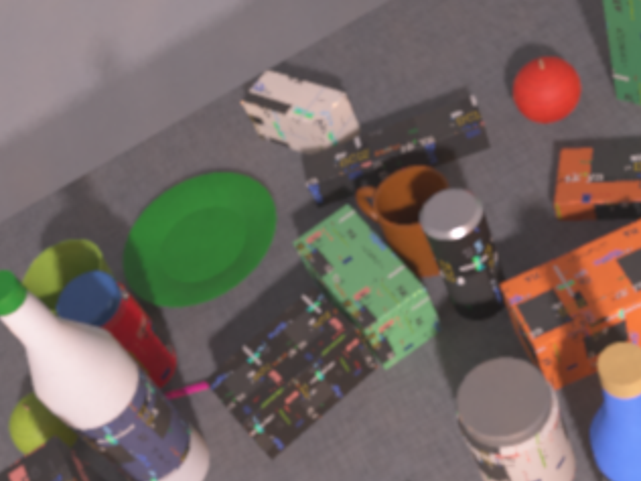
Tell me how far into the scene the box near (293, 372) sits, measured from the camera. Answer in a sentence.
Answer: From the lens, the box near (293, 372) is about 92cm away.
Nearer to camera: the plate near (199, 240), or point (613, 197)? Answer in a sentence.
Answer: Of the plate near (199, 240) and point (613, 197), the one in front from the camera's view is point (613, 197).
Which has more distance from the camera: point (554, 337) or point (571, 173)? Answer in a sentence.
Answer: Of point (571, 173) and point (554, 337), the one with the larger depth is point (571, 173).
